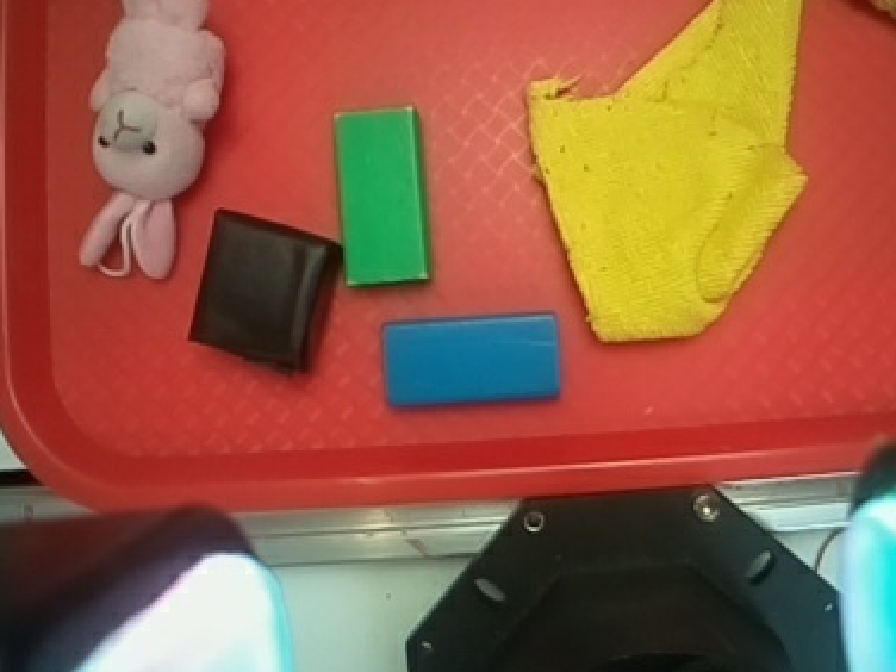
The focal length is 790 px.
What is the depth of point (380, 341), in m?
0.299
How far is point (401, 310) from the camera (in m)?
0.300
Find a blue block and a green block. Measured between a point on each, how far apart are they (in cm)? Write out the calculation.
Blue block: at (470, 358), depth ≈ 28.8 cm
Green block: at (382, 194), depth ≈ 29.0 cm
Offset in the image plane ≈ 6.9 cm
Depth offset = 29.0 - 28.8 = 0.2 cm
Straight-line distance = sqrt(offset in the image plane^2 + depth offset^2) = sqrt(6.9^2 + 0.2^2) = 6.9 cm
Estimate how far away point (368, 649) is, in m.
0.293
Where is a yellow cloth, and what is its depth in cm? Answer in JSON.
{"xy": [677, 165], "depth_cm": 29.5}
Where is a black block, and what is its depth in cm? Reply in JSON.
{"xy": [265, 287], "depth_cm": 28.3}
